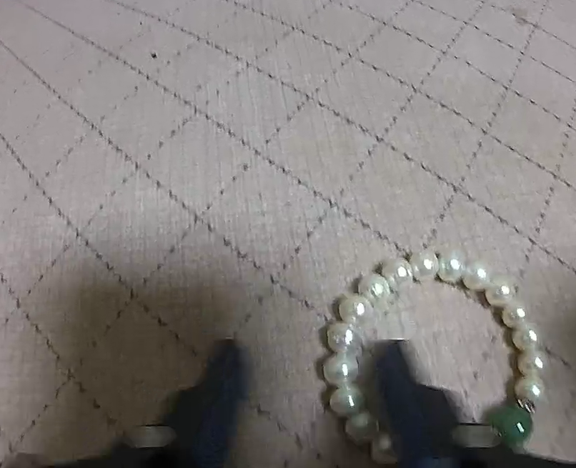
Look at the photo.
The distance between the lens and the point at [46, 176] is 6 inches.
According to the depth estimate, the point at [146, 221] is 6 inches from the camera.
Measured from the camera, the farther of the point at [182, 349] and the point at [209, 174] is the point at [209, 174].
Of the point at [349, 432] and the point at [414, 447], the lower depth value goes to the point at [414, 447].
